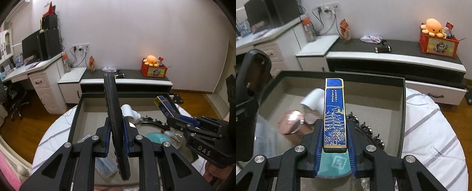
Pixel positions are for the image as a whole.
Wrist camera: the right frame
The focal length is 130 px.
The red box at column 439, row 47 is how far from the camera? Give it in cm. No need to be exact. 85 centimetres
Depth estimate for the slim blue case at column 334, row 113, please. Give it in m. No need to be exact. 0.11 metres
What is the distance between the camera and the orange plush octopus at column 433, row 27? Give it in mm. 766 millimetres
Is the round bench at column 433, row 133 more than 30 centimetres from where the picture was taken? no
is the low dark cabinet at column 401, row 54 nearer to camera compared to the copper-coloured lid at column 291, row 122 no
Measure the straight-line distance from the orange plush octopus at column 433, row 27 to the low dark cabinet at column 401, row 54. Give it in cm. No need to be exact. 35 centimetres
